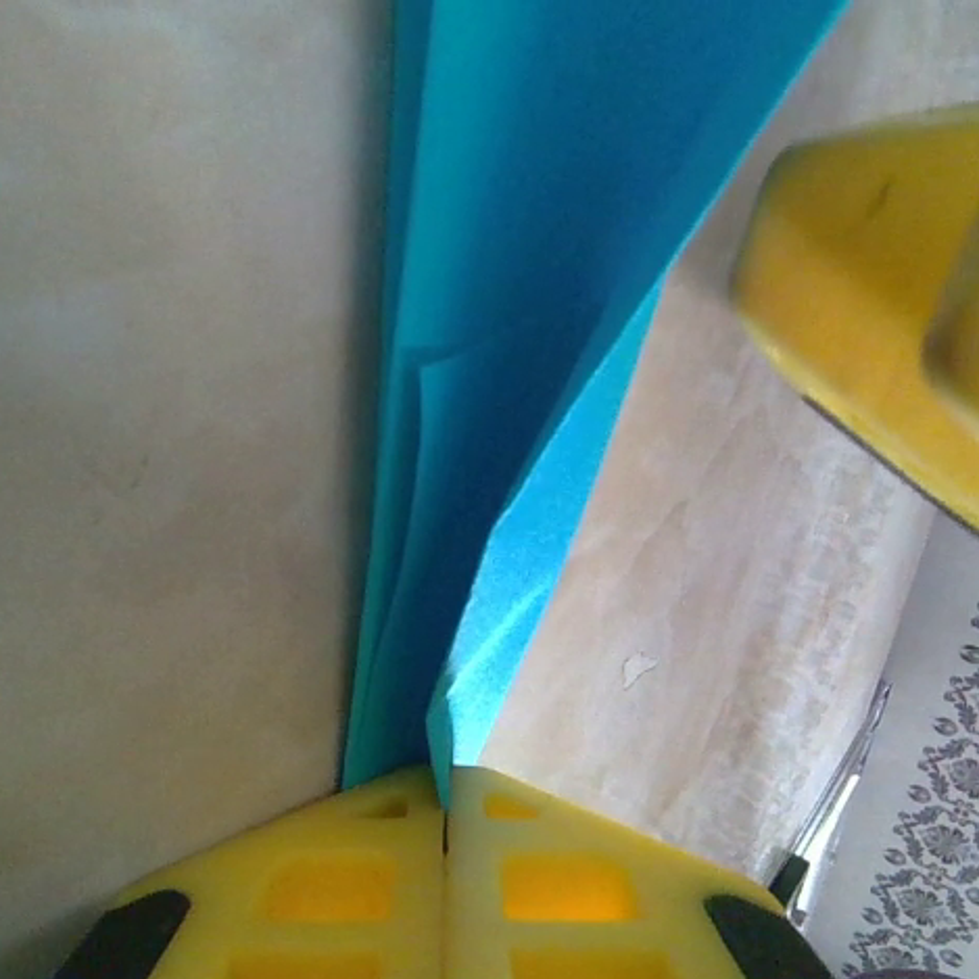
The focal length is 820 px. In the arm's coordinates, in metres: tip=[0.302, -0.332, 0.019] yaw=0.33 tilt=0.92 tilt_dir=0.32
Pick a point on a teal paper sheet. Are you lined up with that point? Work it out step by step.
Teal paper sheet: at (570, 134)
Where the gripper would land if it went straight down: (417, 790)
Gap right in the picture ≈ 0.007 m
Gap up in the picture ≈ 0.070 m
Picture right, in the arm's axes = (cos(yaw), sin(yaw)) = (cos(0.33), sin(0.33)) = (0.946, 0.324)
Picture up, in the arm's axes = (-sin(yaw), cos(yaw)) = (-0.324, 0.946)
Move = gap right × picture right + gap up × picture up = 0.007 × (0.946, 0.324) + 0.070 × (-0.324, 0.946) = (-0.016, 0.068) m
Target = tip + move = (0.302, -0.332) + (-0.016, 0.068) = (0.286, -0.264) m
Length of the move = √((-0.016)² + 0.068²) = 0.070 m
Lined up (within 0.02 m)? 0.070 ≥ 0.02, so no
